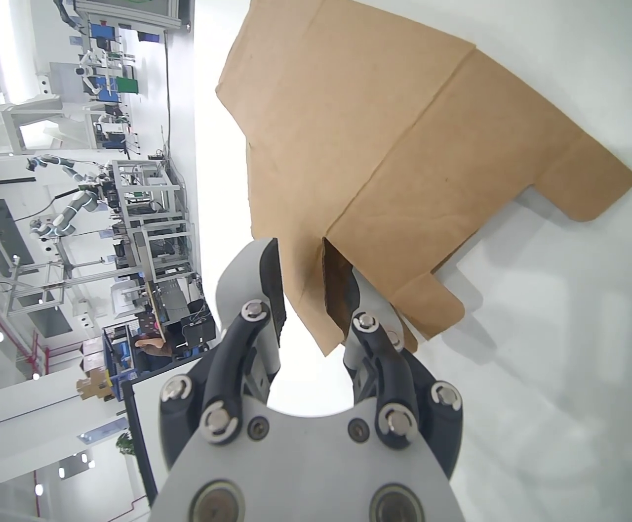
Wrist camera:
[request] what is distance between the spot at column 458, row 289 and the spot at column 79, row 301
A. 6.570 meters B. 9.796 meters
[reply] A. 6.570 meters
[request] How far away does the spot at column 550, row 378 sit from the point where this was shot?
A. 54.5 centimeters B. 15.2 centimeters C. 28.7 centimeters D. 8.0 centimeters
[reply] D. 8.0 centimeters
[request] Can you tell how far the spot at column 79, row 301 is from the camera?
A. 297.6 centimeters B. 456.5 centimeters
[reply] B. 456.5 centimeters
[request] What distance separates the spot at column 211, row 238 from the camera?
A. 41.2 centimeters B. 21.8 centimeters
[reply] A. 41.2 centimeters
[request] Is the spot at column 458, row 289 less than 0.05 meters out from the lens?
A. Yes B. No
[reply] B. No
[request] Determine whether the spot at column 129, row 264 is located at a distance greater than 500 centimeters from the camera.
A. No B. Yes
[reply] A. No
